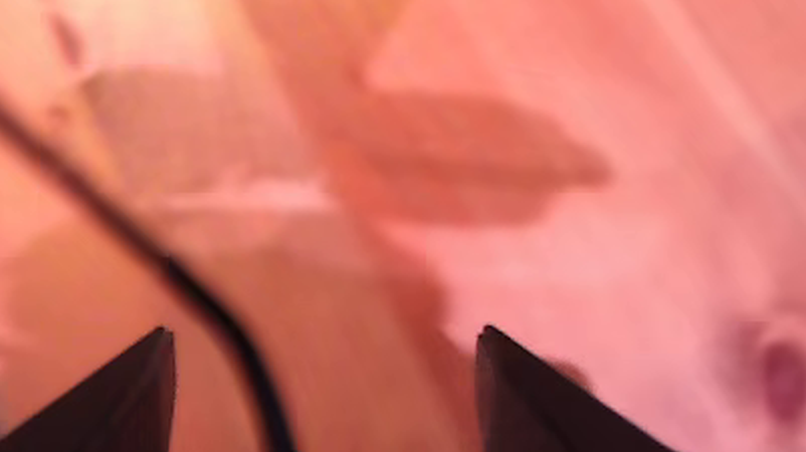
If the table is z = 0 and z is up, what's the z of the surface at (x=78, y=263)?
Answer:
Its height is 0.0 cm.
